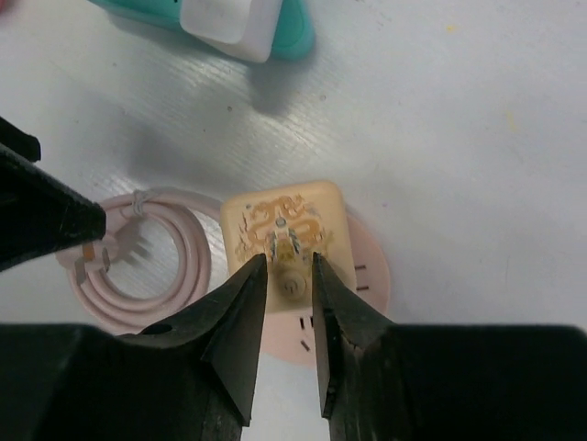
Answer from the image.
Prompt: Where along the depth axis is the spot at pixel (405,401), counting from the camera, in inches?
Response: 1.2 inches

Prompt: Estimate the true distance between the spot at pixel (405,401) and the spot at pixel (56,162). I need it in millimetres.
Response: 299 millimetres

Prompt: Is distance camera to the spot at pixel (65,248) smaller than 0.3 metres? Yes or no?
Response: yes

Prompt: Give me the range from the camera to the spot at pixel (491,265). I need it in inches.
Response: 9.3 inches

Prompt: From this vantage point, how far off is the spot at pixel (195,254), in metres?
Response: 0.246 metres

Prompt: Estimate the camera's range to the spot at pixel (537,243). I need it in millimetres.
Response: 234 millimetres

